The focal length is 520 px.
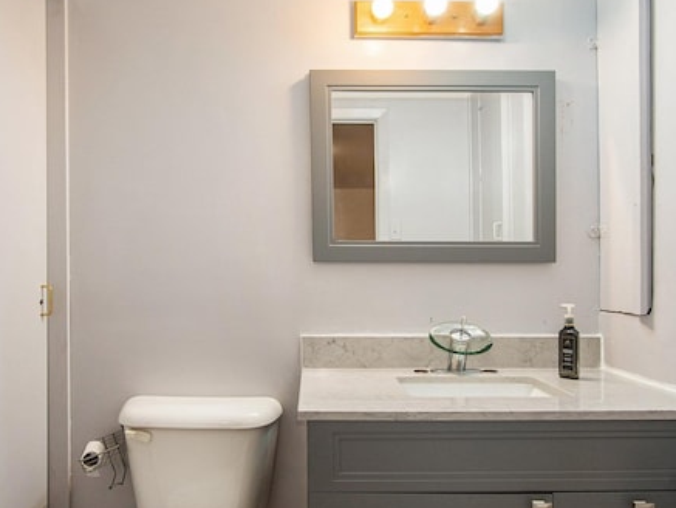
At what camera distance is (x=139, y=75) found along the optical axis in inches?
67.4

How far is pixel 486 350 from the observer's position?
66.1 inches

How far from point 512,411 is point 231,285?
3.09 feet

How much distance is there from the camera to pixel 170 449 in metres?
1.52

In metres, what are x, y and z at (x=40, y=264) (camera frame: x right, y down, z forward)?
(-0.95, 0.03, 1.64)

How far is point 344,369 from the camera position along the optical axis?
1700 mm

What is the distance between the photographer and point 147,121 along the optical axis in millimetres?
1712

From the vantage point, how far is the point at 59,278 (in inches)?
65.7

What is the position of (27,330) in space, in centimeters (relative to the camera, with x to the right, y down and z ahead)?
(-94, 23, 155)

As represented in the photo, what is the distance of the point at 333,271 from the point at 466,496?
2.59 feet

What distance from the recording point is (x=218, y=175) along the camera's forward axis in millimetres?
1718

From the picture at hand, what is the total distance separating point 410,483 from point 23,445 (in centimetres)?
115

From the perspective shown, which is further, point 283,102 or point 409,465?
point 283,102

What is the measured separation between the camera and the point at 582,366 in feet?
5.78

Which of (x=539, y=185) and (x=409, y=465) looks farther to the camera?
(x=539, y=185)

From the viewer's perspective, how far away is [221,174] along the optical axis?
1718 mm

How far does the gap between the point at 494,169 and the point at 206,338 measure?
42.9 inches

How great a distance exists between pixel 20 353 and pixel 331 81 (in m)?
1.27

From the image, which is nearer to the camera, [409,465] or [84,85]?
[409,465]

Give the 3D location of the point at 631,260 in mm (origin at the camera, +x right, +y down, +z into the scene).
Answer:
(856, 21, 1561)

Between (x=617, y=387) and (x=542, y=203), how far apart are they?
61 centimetres
